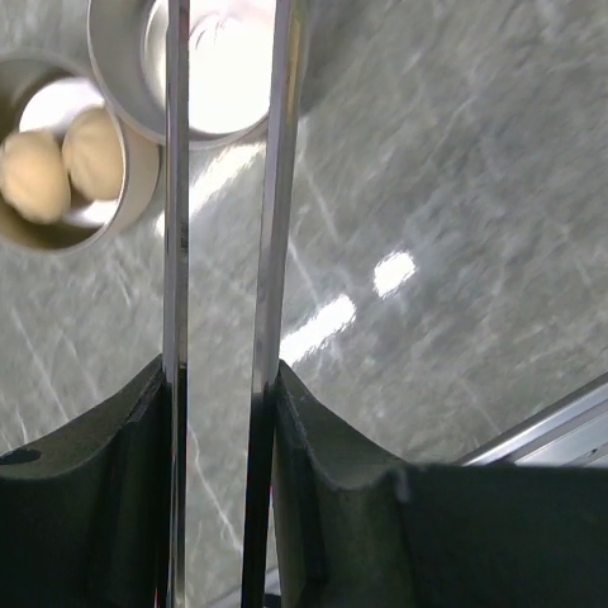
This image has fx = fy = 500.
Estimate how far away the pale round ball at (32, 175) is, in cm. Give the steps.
True size ≈ 5.7 cm
Endpoints: (21, 132), (44, 223)
Apparent size = √((44 − 21)² + (223 − 132)²) = 94 px
Depth = focal length × true size / apparent size = 500 × 5.7 / 94 = 30.3 cm
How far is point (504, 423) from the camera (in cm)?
35.4
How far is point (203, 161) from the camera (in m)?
0.335
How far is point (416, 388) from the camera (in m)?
0.358
